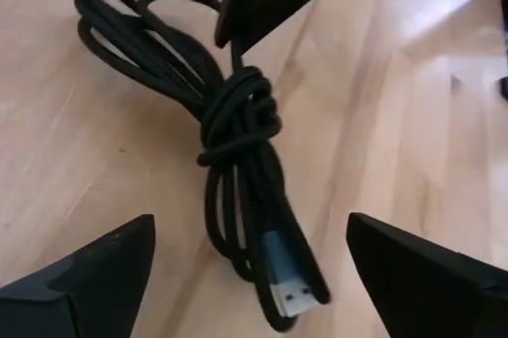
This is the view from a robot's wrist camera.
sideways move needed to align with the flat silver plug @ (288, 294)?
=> The sideways correction needed to align the end effector with the flat silver plug @ (288, 294) is 0.6 inches right.
